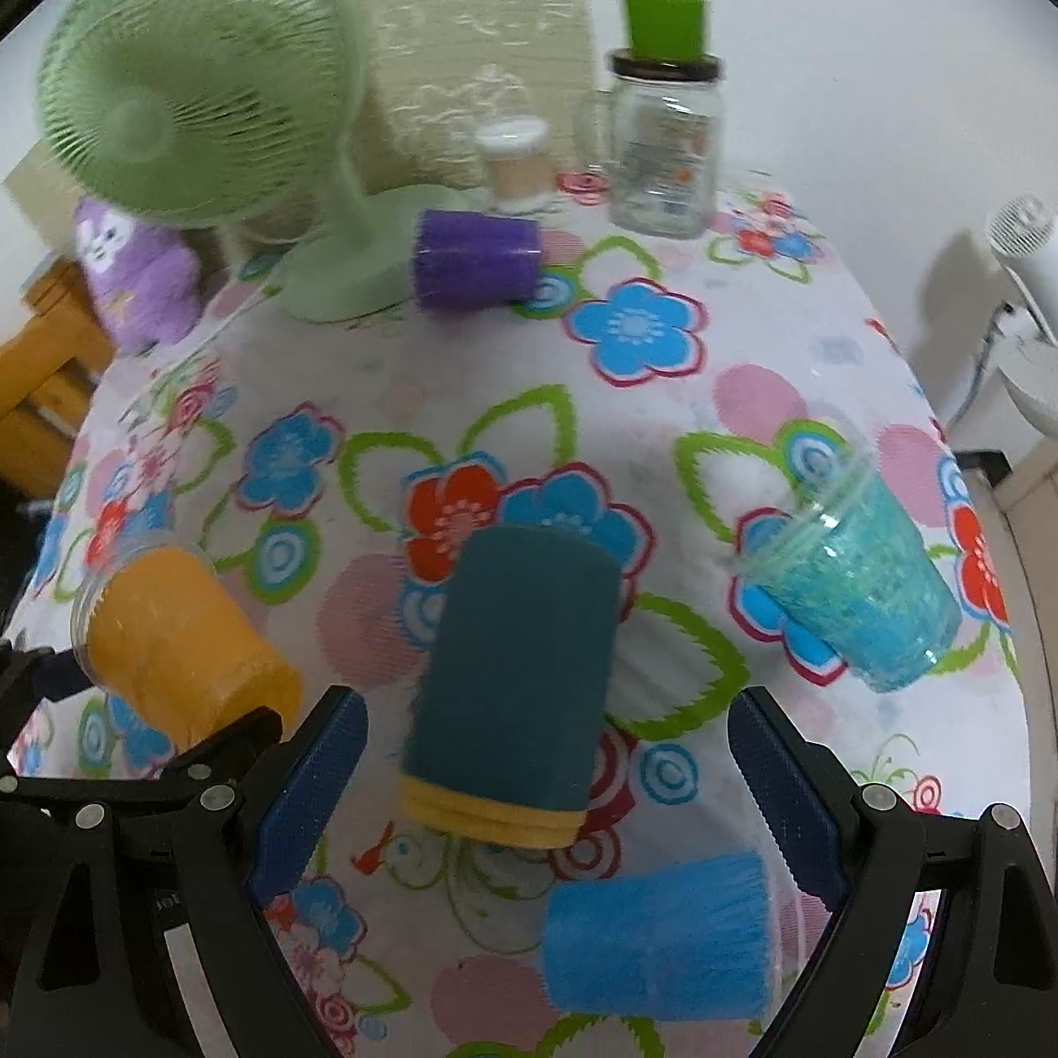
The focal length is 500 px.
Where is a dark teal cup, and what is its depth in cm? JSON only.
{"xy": [517, 675], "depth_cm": 15.5}
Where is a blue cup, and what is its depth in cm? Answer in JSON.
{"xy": [663, 935], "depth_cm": 11.5}
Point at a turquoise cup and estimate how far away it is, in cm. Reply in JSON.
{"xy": [850, 586], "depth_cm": 14.8}
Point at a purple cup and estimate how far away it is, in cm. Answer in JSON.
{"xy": [476, 260], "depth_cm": 24.5}
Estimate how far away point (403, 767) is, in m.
0.156
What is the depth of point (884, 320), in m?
0.527
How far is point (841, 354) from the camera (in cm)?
25.0
